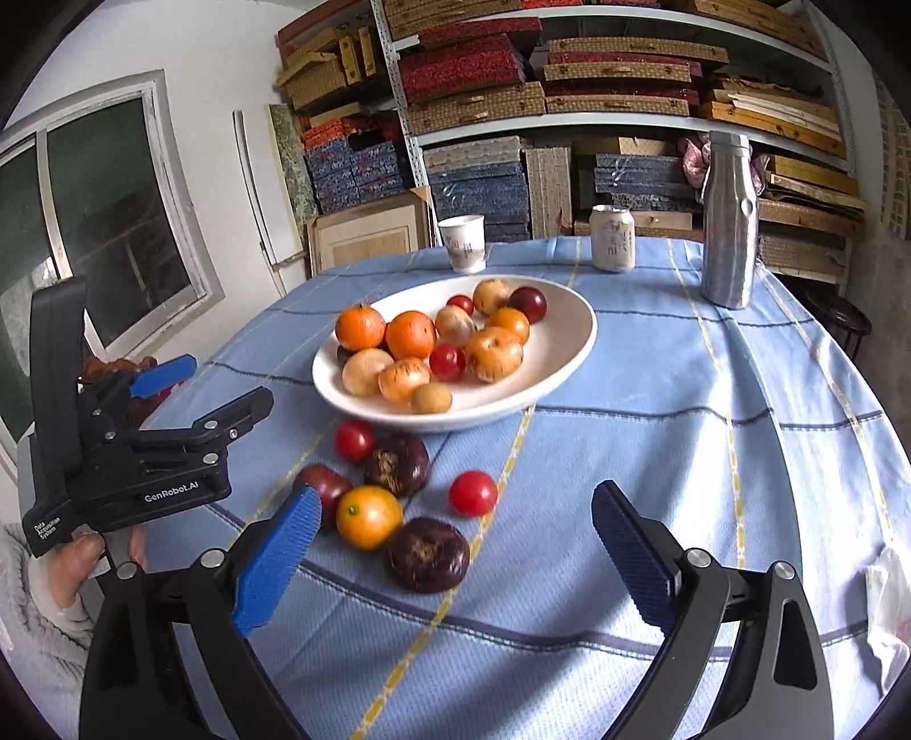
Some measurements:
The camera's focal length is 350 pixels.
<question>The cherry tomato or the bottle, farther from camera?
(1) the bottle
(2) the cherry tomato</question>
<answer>1</answer>
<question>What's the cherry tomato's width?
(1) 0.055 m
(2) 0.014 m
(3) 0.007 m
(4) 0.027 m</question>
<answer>4</answer>
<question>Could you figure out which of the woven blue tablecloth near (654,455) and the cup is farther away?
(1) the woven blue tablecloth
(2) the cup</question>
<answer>2</answer>
